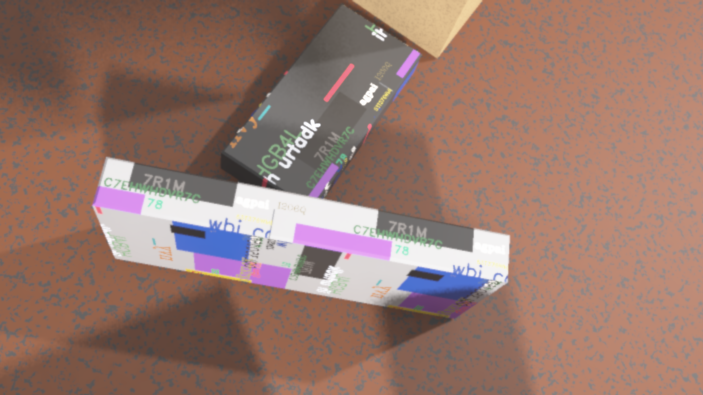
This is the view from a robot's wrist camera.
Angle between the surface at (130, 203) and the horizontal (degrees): 1
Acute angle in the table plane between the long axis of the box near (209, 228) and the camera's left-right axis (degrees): 7
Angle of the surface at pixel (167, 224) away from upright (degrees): 1
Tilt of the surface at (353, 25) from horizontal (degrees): 0
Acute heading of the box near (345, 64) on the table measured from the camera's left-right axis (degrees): 59
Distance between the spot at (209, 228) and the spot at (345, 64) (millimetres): 97
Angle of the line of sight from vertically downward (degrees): 26
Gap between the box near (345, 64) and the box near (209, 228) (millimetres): 10
